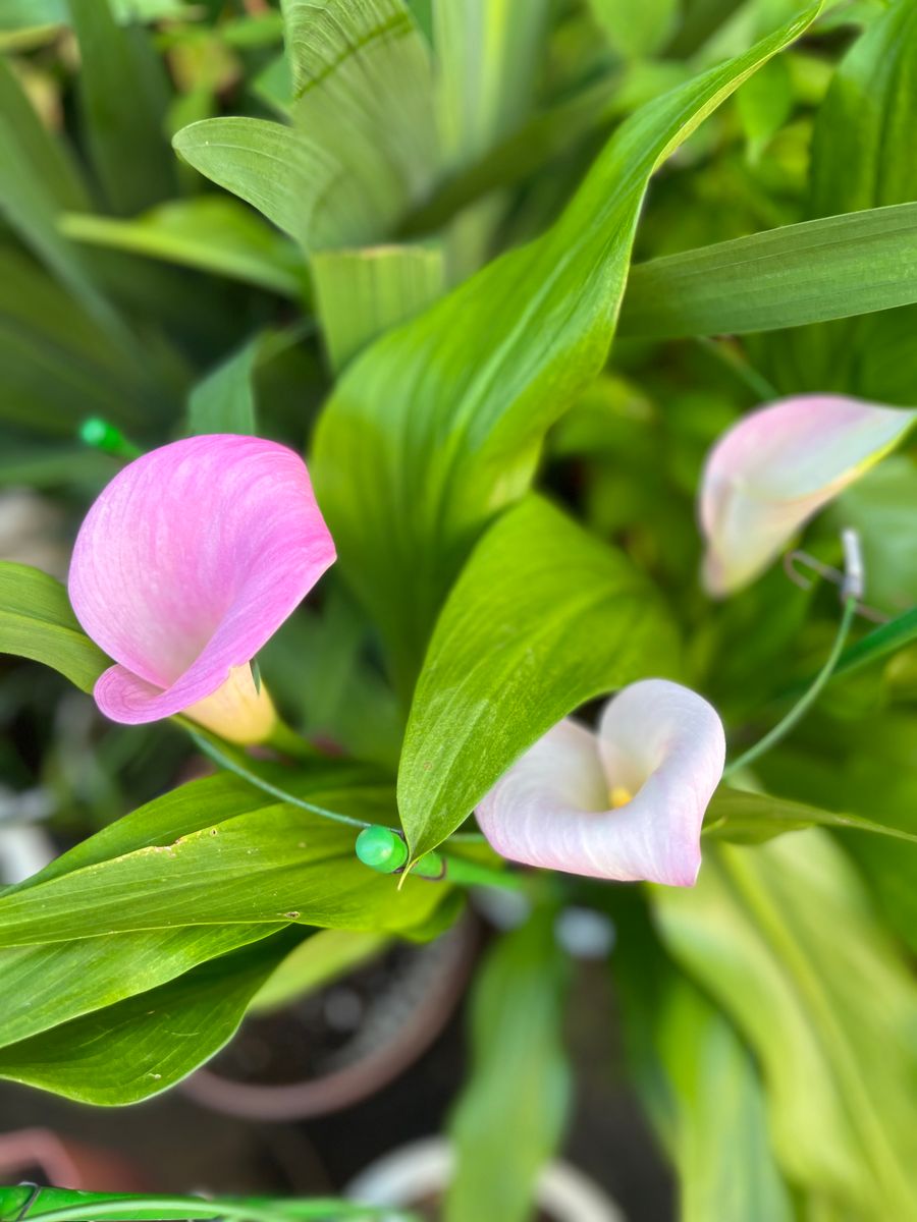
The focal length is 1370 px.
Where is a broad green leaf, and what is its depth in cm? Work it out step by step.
Location: (489, 381)
Edge pixels: (353, 581), (812, 10)
Span in pixels = sqrt((812 - 353)^2 + (581 - 10)^2) = 733 px
Physical span ≈ 20.0 cm
Distance from the camera = focal length * physical span / span in pixels = 1370 * 20.0 / 733 = 37.4 cm
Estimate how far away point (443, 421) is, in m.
0.378
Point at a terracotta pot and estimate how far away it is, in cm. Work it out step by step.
Location: (368, 1045)
Edge pixels: (219, 1111), (476, 947)
Span in pixels = sqrt((476 - 219)^2 + (1111 - 947)^2) = 305 px
Physical span ≈ 14.7 cm
Distance from the camera = focal length * physical span / span in pixels = 1370 * 14.7 / 305 = 66.0 cm
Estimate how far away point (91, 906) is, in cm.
28.9
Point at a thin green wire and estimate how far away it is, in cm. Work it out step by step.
Location: (269, 786)
Edge pixels: (189, 732), (372, 825)
Span in pixels = sqrt((372 - 189)^2 + (825 - 732)^2) = 205 px
Physical span ≈ 4.8 cm
Distance from the camera = focal length * physical span / span in pixels = 1370 * 4.8 / 205 = 32.1 cm
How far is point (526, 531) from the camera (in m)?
0.370
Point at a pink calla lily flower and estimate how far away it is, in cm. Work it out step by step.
Location: (196, 578)
Edge pixels: (152, 720), (243, 436)
Span in pixels = sqrt((243 - 152)^2 + (720 - 436)^2) = 298 px
Physical span ≈ 6.6 cm
Distance from the camera = focal length * physical span / span in pixels = 1370 * 6.6 / 298 = 30.3 cm
